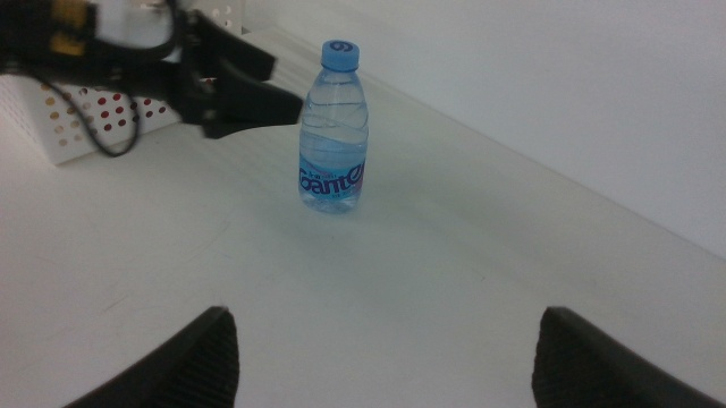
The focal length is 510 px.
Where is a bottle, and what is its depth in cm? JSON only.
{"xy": [334, 128], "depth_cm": 45.5}
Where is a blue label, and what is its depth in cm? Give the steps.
Location: (331, 185)
Endpoints: (300, 176), (361, 182)
Span in the image = √((361 - 300)² + (182 - 176)²) = 61 px
Physical span ≈ 6.0 cm
Depth = focal length · physical span / span in the image = 510 · 6.0 / 61 = 50.2 cm
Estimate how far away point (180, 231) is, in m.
0.490
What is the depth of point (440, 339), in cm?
42.8
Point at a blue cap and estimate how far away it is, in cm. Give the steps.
Location: (342, 52)
Endpoints: (322, 55), (359, 55)
Span in the image = 359 - 322 = 37 px
Physical span ≈ 3.0 cm
Depth = focal length · physical span / span in the image = 510 · 3.0 / 37 = 41.4 cm
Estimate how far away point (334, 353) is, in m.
0.408
